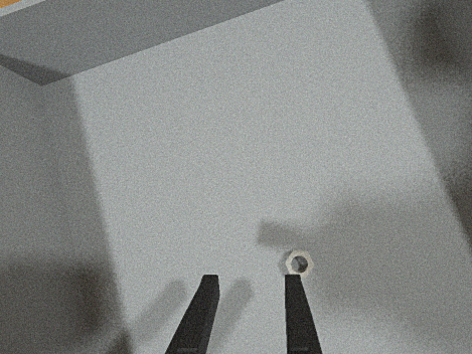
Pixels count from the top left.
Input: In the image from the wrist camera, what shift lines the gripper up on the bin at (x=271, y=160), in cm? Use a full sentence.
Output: Lining the jaws up with the bin requires a translation of 0.7 cm to the right and 3.4 cm up.
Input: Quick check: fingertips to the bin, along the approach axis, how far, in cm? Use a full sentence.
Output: Counting only the direction the gripper points, the bin is ahead of the jaw tips by 6.2 cm.
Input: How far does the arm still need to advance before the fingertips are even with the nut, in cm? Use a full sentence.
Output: Looking down the gripper's axis, the fingertips are behind the nut by 2.7 cm.
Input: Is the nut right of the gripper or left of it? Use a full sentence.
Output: From the hand's current position, the nut is to the right.
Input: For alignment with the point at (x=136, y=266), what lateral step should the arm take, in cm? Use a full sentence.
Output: Laterally, the point at (x=136, y=266) lies away from the gripper tips by 6.8 cm to the left.
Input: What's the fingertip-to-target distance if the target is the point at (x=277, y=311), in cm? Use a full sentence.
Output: Right now, the point at (x=277, y=311) is 4.5 cm from the gripper tips.
